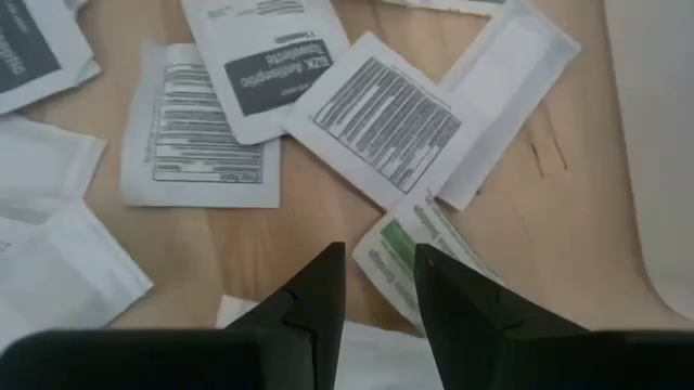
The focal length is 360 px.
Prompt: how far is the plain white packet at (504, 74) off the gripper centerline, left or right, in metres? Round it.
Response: 0.04 m right.

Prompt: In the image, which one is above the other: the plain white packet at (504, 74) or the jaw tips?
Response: The plain white packet at (504, 74).

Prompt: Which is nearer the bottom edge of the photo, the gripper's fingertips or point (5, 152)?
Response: The gripper's fingertips.

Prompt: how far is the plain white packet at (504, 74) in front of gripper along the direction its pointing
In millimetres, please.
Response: 42 mm.

